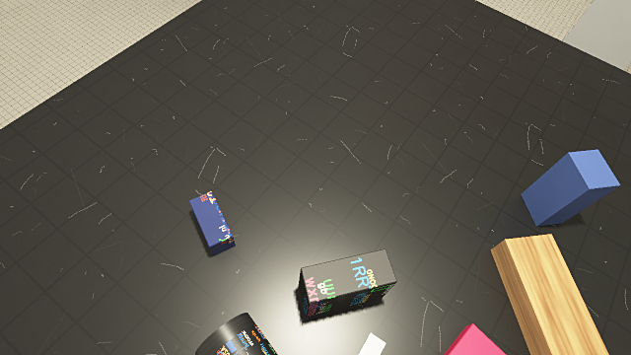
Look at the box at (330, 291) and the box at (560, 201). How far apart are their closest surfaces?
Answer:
Approximately 9 inches.
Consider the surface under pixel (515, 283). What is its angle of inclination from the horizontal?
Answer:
Approximately 90°.
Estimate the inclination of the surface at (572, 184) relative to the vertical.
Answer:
Approximately 0°.
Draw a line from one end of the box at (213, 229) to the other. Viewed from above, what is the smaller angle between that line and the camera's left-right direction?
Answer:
Approximately 61°.
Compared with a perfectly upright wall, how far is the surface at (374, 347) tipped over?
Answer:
Approximately 90°.
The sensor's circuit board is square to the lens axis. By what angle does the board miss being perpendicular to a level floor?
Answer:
Approximately 59°.
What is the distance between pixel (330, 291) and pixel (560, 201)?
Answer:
Approximately 11 inches.
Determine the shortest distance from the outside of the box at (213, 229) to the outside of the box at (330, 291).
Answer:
Approximately 3 inches.
